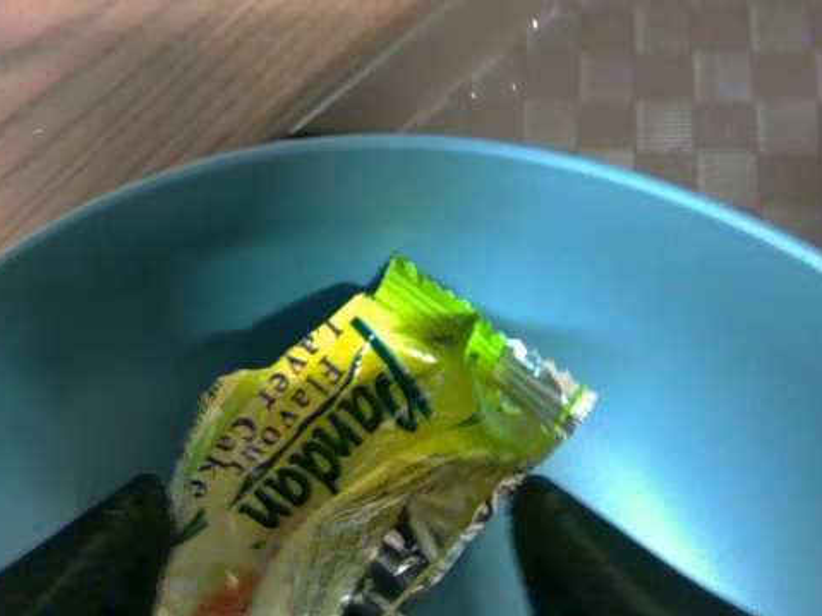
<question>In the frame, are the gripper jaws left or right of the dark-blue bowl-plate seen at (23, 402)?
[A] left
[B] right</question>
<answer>B</answer>
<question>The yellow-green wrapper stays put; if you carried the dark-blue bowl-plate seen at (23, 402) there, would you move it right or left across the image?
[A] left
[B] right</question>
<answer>B</answer>
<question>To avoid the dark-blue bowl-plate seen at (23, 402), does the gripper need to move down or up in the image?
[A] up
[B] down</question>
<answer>B</answer>
